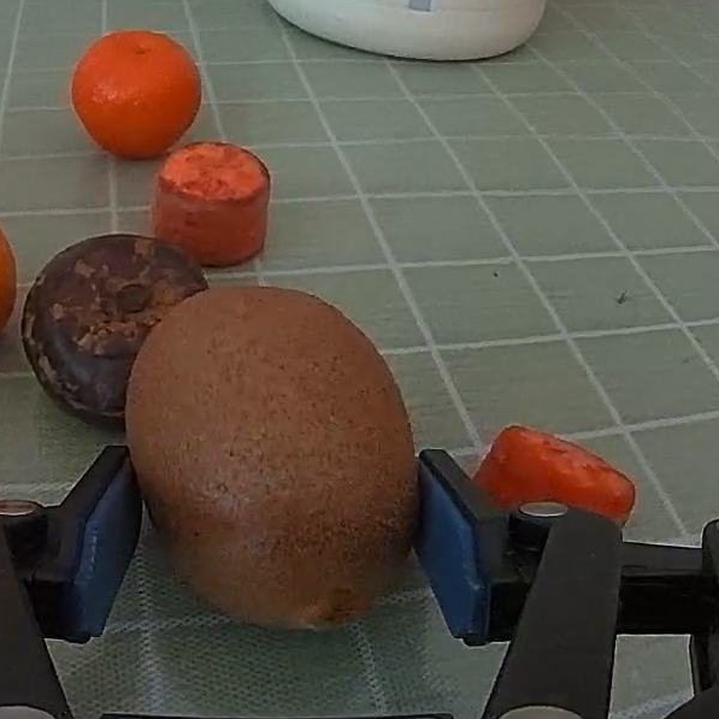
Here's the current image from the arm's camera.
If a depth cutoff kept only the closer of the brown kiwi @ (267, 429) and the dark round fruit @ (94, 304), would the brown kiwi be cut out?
No
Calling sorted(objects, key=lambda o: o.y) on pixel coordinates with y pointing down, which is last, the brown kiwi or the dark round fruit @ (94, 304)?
The brown kiwi
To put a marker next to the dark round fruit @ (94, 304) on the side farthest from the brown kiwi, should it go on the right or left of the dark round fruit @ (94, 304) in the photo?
Left
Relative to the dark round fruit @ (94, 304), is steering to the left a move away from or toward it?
Toward
